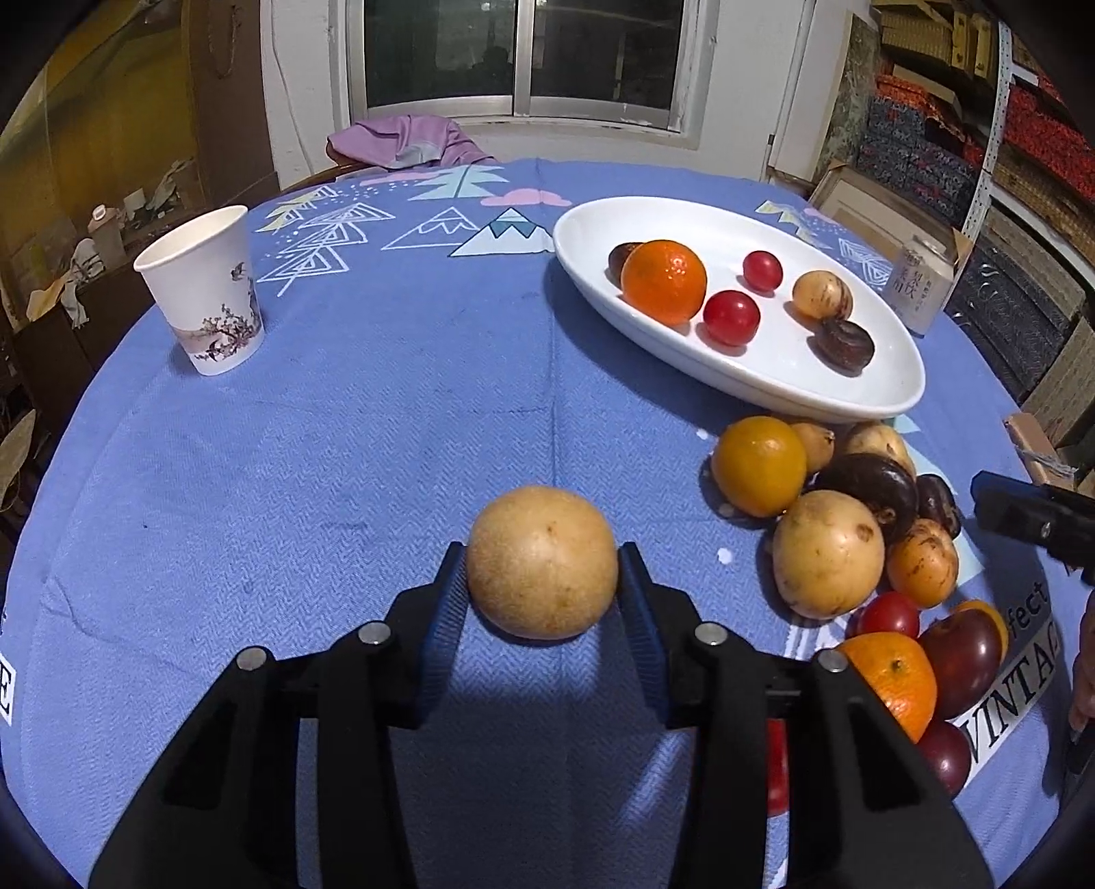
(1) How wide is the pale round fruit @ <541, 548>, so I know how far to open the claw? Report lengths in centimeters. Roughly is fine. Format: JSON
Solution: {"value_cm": 4}
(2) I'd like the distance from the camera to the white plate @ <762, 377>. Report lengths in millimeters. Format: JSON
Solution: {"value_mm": 146}
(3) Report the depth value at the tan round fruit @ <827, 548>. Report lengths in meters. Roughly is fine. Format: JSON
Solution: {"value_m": 0.11}
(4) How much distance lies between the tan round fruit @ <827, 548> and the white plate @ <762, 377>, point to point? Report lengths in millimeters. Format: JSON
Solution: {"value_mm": 70}
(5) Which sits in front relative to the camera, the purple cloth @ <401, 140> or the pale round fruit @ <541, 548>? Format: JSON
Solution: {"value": "pale round fruit"}
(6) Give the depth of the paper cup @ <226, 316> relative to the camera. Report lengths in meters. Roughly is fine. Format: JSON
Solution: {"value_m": 0.17}
